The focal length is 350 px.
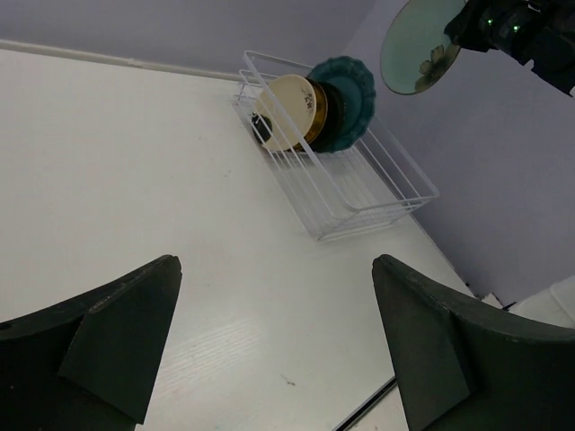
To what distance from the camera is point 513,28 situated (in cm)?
45.9

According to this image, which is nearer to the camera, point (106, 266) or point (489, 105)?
point (106, 266)

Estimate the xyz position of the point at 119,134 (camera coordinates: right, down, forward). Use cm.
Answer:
(-26.5, -13.4, 54.0)

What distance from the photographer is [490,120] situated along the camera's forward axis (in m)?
0.748

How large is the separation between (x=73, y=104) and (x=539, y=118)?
0.840 m

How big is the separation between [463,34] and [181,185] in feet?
1.623

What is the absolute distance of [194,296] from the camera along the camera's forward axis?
17.27 inches

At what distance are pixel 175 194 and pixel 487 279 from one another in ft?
2.330

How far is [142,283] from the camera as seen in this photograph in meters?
0.110

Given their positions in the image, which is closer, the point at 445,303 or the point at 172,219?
the point at 445,303

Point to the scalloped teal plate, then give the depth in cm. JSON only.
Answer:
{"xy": [355, 84], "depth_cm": 70.2}

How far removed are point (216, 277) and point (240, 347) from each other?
9.8cm

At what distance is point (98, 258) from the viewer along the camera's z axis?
40.6cm

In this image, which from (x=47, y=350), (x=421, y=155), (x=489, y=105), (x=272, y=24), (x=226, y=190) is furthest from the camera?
(x=421, y=155)

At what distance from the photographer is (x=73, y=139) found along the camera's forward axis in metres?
0.490

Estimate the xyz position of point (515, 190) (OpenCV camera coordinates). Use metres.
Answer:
(0.477, -0.063, 0.738)

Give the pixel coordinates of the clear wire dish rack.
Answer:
(377, 215)

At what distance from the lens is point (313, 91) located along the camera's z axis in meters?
0.648

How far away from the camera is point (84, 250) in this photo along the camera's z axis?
0.404 metres
